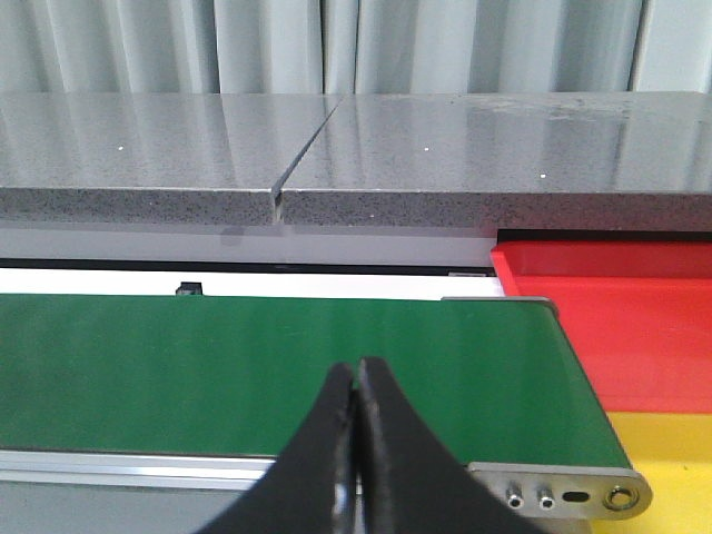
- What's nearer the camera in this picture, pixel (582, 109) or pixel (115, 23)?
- Pixel (582, 109) is nearer.
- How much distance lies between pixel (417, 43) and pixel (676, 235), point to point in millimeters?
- Roughly 700 mm.
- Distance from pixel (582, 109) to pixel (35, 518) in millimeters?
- I get 915 mm.
